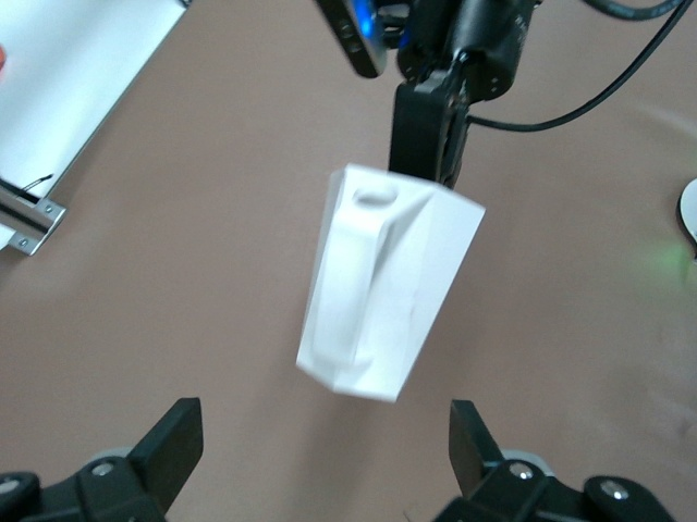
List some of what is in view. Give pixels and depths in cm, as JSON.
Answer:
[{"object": "cup", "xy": [382, 286], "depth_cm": 23.3}]

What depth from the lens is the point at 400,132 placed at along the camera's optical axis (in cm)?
26.7

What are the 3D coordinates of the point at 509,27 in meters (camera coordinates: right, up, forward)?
(0.101, 0.154, 0.270)

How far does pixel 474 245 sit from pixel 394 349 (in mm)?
484

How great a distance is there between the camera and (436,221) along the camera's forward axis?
9.24 inches

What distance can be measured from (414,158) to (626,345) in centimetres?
59.9

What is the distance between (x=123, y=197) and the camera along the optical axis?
63.9 centimetres

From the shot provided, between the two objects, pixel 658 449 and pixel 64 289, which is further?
pixel 658 449

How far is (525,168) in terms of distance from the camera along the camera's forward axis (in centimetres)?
72.7

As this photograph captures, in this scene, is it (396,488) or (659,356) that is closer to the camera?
(396,488)

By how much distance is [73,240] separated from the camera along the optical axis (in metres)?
0.616

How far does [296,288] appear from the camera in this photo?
2.086 ft

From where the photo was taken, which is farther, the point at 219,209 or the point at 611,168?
the point at 611,168

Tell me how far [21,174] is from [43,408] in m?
0.341

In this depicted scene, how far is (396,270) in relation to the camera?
0.766ft

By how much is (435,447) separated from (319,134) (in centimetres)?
51.9

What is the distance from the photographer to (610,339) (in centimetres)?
67.0

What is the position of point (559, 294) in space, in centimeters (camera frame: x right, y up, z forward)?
(33.5, -4.6, 67.9)
